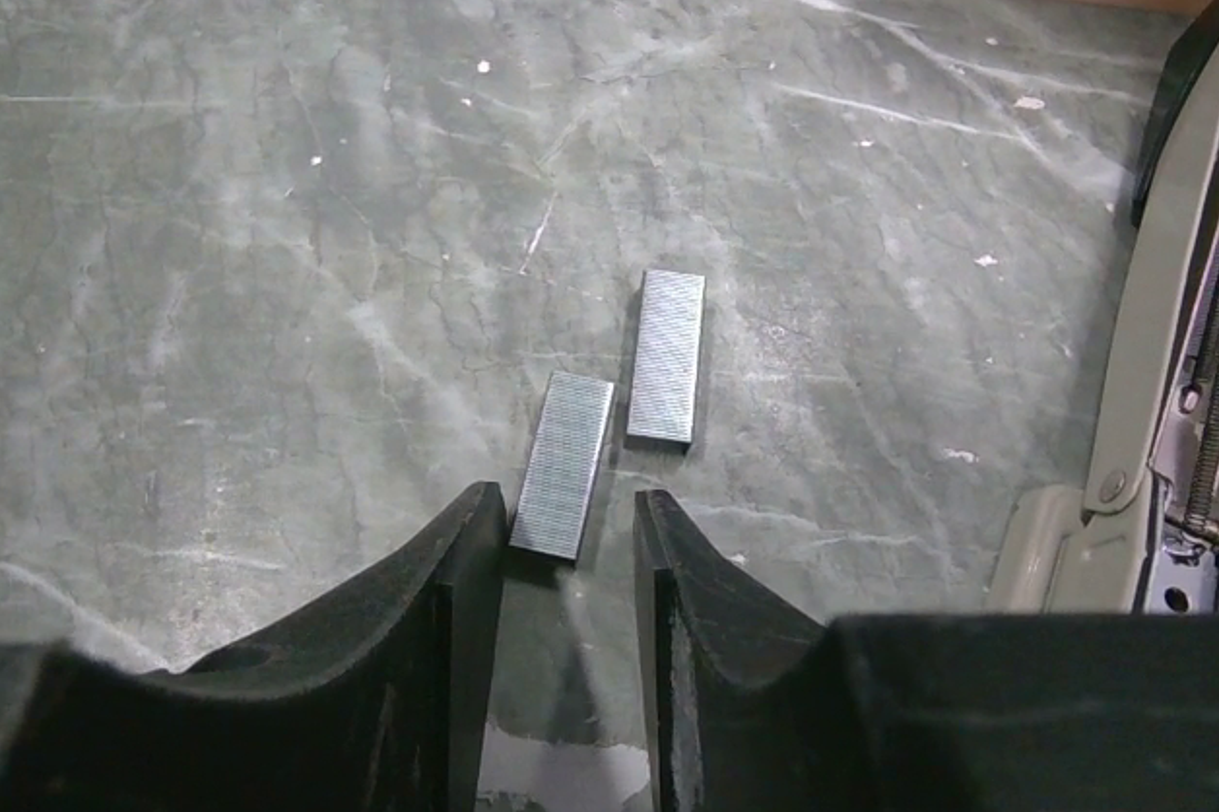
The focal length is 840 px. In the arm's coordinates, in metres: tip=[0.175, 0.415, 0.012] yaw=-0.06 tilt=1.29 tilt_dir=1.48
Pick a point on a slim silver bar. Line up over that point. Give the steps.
Slim silver bar: at (560, 474)
Where the gripper would land: (568, 514)
Gap right in the image ~ -0.001 m
Gap up in the image ~ 0.007 m
Image right, in the arm's axes = (cos(yaw), sin(yaw)) = (cos(-0.06), sin(-0.06)) = (0.998, -0.060)
Image up, in the arm's axes = (-sin(yaw), cos(yaw)) = (0.060, 0.998)
Move = gap right * image right + gap up * image up = -0.001 * (0.998, -0.060) + 0.007 * (0.060, 0.998) = (-0.001, 0.007) m
New position = tip + move = (0.175, 0.415) + (-0.001, 0.007) = (0.174, 0.422) m
Length of the move = sqrt((-0.001)**2 + 0.007**2) = 0.007 m
Already lined up (within 0.02 m)? 0.007 < 0.02, so yes
